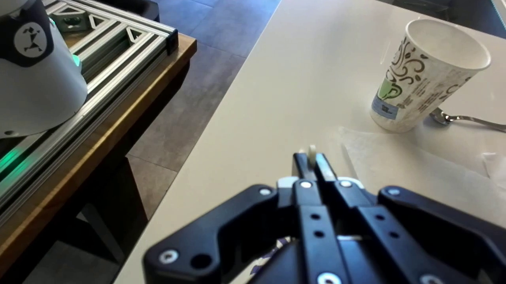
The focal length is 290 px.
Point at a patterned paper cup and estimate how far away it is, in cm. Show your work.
Pixel: (435, 72)
Edges: (399, 46), (443, 100)
Apparent size = √((443 - 399)² + (100 - 46)²) = 70 px
Actual size ≈ 7.5 cm
Depth = focal length · actual size / apparent size = 290 · 7.5 / 70 = 31.1 cm
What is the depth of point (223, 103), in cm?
35.5
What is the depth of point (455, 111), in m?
0.411
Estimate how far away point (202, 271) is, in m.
0.088
